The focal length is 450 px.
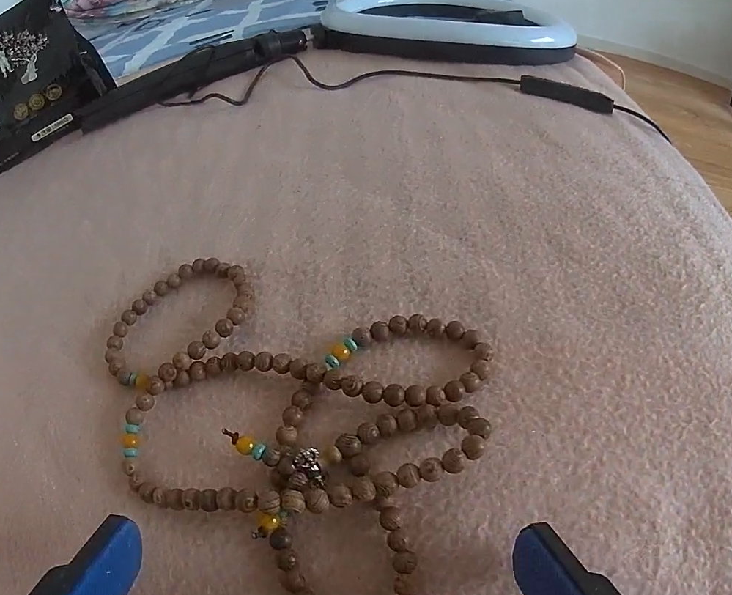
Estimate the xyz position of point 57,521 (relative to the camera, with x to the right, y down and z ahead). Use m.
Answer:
(-0.111, 0.075, 0.119)

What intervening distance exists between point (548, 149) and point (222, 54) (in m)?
0.281

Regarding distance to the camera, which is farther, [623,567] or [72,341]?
[72,341]

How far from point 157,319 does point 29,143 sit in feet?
1.097

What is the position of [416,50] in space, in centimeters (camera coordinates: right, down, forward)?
(4.5, -20.6, 33.2)

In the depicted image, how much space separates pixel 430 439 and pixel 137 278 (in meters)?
0.150

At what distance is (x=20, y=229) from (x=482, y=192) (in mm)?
297

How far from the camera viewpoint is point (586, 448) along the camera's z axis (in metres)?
0.127

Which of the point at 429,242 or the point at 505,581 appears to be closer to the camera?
the point at 505,581

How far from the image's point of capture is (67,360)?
16.5 cm

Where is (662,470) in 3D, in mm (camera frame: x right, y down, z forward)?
(101, 51, 119)

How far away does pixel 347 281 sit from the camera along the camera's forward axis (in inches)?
6.98

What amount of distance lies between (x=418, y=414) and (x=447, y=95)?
0.239m

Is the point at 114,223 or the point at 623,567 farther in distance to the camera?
the point at 114,223

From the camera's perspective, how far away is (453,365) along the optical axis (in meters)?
0.148

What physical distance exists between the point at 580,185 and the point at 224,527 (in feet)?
0.735

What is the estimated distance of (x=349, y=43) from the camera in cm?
35.8

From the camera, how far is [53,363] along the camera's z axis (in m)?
0.165

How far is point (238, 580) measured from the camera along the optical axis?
0.107m

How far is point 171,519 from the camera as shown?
120 mm

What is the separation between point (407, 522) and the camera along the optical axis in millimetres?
116

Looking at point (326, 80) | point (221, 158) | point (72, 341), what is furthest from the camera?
point (326, 80)

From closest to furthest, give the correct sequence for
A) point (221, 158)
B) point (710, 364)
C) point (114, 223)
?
point (710, 364) < point (114, 223) < point (221, 158)
